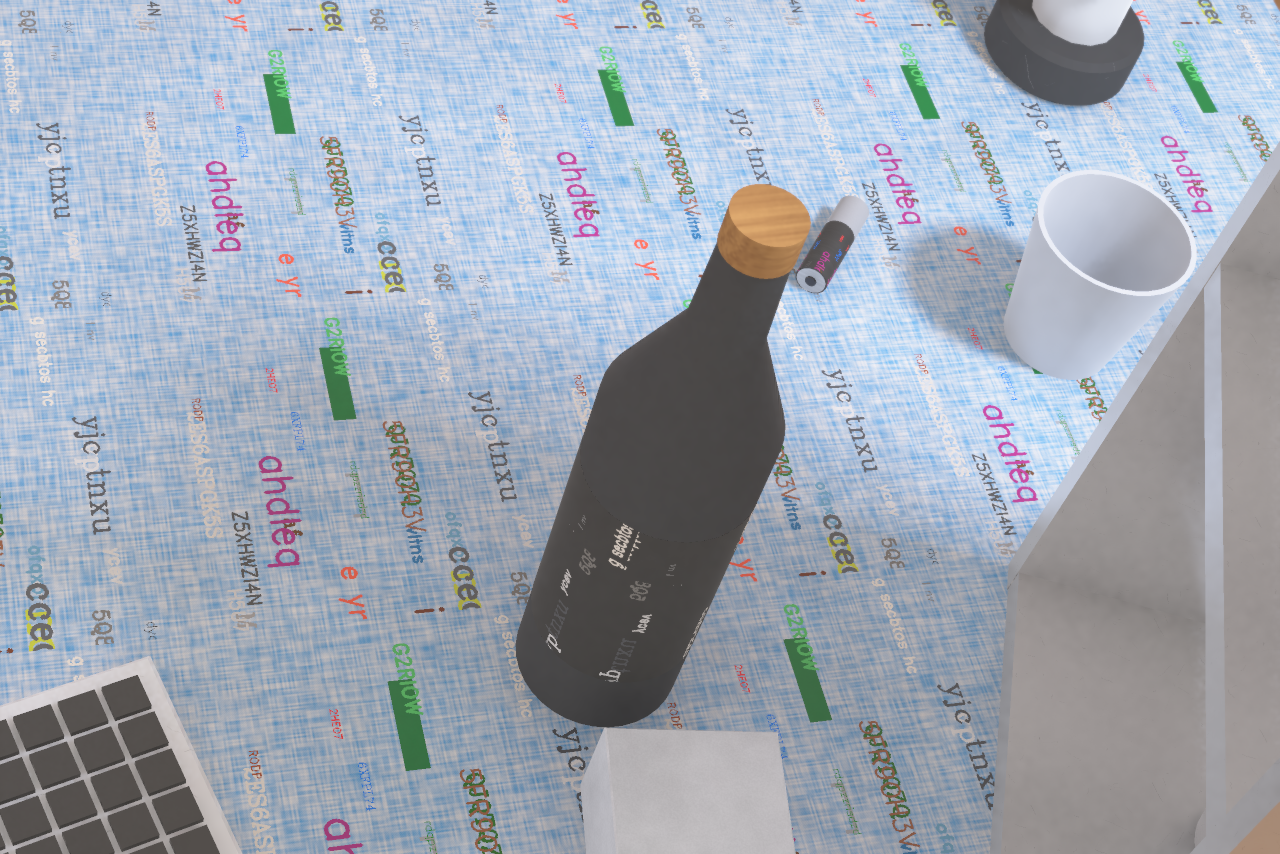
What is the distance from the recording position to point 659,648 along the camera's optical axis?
3.024 ft

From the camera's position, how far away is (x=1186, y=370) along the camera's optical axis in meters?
0.929

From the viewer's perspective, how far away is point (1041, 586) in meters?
1.054

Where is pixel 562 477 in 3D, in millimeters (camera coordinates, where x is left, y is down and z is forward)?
(38, 25, 1050)

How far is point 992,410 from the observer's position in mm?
1139

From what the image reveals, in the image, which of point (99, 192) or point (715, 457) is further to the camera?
point (99, 192)

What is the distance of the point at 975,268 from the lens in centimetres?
120.1

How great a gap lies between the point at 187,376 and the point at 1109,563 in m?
0.454

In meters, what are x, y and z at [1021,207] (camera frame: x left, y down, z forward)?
(-0.220, -0.126, 1.240)

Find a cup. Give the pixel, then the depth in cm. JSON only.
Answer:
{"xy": [1108, 249], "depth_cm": 117.0}

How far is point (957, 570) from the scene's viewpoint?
1.069 m

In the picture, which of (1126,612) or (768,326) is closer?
(768,326)

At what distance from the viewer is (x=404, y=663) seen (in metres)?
0.967

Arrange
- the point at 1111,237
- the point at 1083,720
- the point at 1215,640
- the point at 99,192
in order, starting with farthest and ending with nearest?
1. the point at 1111,237
2. the point at 99,192
3. the point at 1083,720
4. the point at 1215,640

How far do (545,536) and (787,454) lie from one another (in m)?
0.141

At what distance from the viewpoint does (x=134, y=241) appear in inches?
42.50

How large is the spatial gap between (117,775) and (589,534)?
0.219 m

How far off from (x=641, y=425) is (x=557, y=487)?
230 millimetres
